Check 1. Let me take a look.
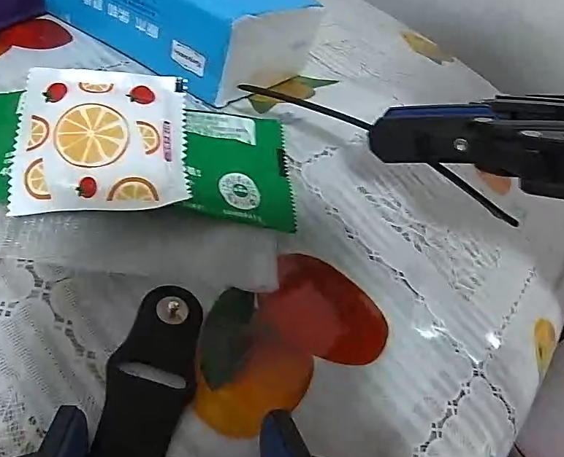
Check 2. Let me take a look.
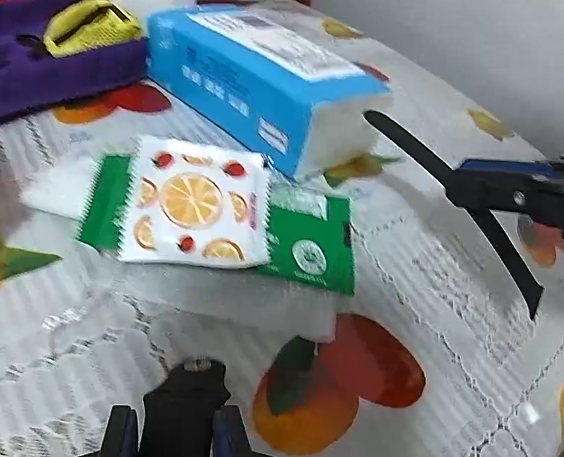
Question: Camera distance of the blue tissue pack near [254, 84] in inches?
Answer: Roughly 9.9 in.

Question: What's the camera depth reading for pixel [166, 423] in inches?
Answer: Roughly 4.5 in.

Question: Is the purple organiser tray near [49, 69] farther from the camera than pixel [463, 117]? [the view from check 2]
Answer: Nope.

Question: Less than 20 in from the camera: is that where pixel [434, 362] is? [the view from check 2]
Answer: Yep.

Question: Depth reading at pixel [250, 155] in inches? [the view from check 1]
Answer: Roughly 7.2 in.

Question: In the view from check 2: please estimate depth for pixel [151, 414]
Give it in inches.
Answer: Roughly 4.5 in.

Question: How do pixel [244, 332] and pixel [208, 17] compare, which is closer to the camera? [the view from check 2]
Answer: Pixel [244, 332].

